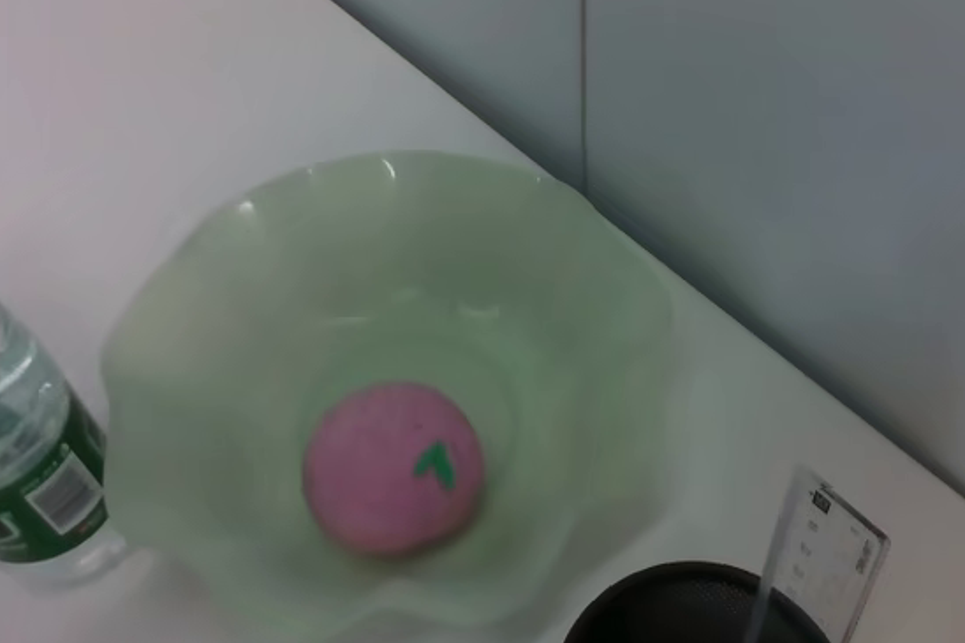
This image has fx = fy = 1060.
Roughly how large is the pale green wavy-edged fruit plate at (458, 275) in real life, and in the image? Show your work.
Real size: about 20.5 cm
Opposite edges: (109, 424), (666, 362)
Apparent size = sqrt((666 - 109)^2 + (424 - 362)^2) = 560 px
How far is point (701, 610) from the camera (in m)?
0.309
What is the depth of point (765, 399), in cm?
45.4
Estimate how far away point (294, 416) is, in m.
0.445
